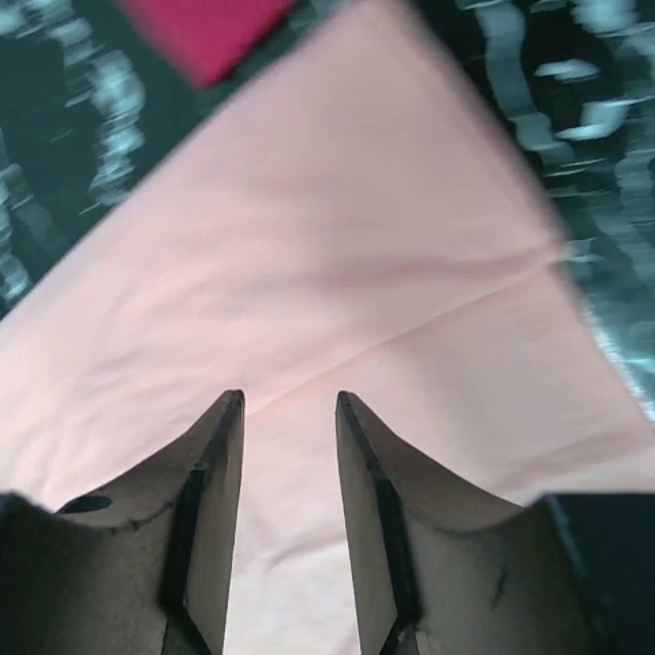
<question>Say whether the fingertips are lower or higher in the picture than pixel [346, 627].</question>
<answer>Higher.</answer>
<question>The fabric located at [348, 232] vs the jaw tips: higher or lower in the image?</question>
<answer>Higher.</answer>
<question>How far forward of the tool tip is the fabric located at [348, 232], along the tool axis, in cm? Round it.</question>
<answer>10 cm.</answer>
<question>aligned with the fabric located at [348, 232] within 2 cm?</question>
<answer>Nope.</answer>
